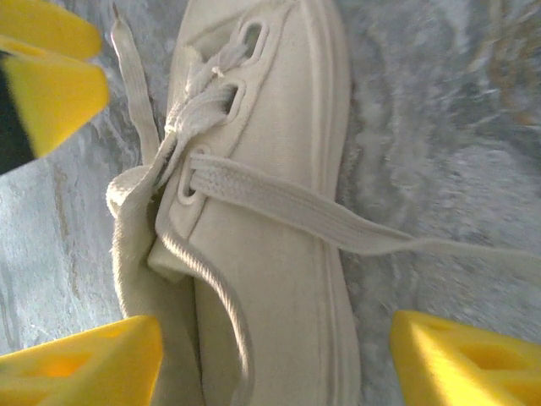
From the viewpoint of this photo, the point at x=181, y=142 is 4.7 in away.
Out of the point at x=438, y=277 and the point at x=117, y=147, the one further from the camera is the point at x=117, y=147.
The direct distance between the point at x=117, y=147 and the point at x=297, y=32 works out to 7.1 in.
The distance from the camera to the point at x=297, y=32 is 5.4 in.
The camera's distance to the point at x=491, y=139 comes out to 5.5 in.
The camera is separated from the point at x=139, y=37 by 10.3 in.
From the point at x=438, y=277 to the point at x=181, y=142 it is 4.8 in.
